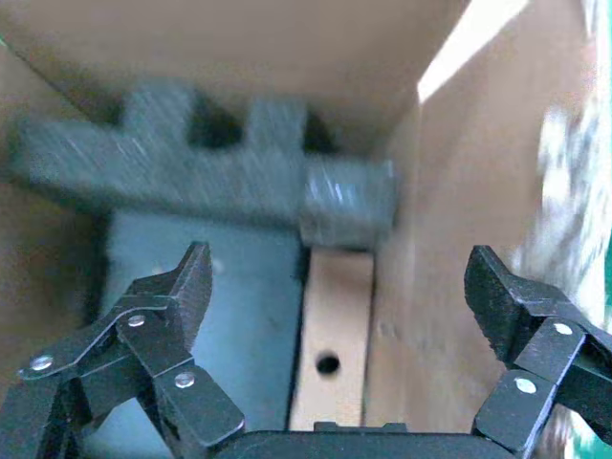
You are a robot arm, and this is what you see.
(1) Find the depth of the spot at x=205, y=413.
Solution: The spot at x=205, y=413 sits about 3 inches away.
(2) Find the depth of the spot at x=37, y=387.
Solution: The spot at x=37, y=387 sits about 3 inches away.
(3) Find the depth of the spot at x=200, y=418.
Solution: The spot at x=200, y=418 sits about 3 inches away.
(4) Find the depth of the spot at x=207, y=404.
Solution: The spot at x=207, y=404 sits about 3 inches away.
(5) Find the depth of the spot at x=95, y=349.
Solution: The spot at x=95, y=349 sits about 4 inches away.
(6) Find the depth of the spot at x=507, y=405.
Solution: The spot at x=507, y=405 sits about 3 inches away.
